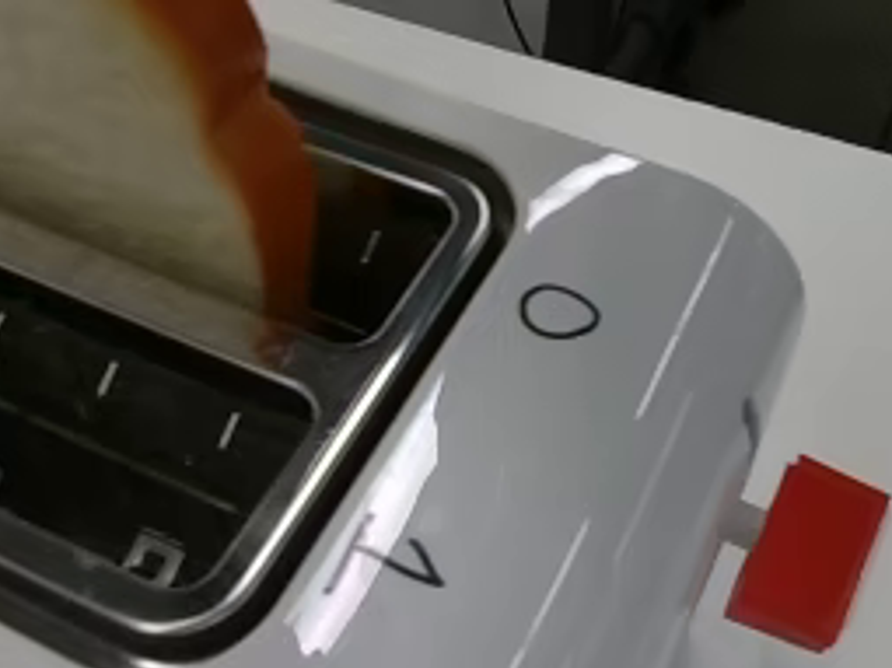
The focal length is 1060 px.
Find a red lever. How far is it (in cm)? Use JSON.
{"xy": [799, 578], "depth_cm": 19.3}
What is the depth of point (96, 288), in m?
0.18
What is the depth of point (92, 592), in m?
0.15
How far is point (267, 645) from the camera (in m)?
0.14
